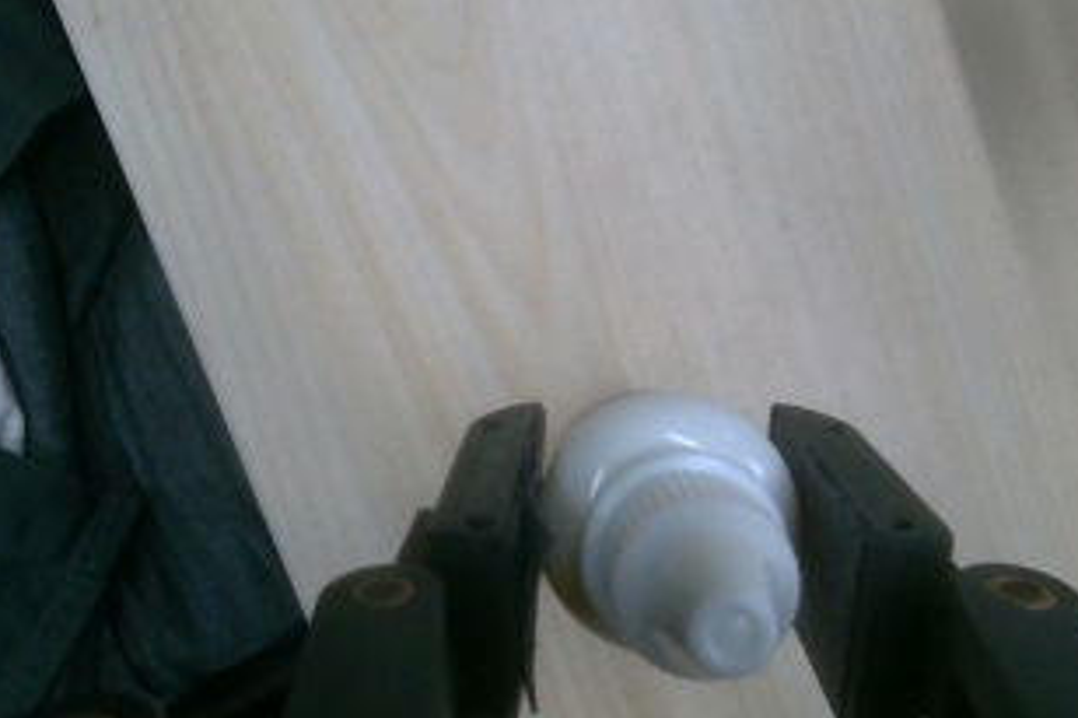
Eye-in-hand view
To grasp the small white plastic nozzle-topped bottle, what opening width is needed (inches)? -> approx. 1.0 in
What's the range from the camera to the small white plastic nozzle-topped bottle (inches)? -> approx. 3.0 in
